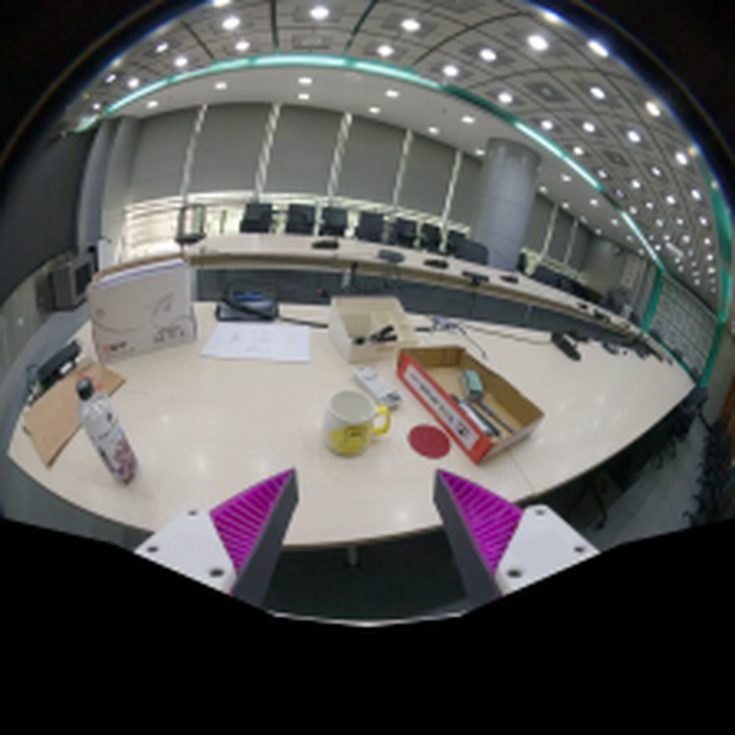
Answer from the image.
the yellow mug width ... 11 centimeters
the cardboard box at <431, 388> depth value ... 63 centimeters
line length the yellow mug at <356, 421> to the white box at <349, 319> ... 41 centimeters
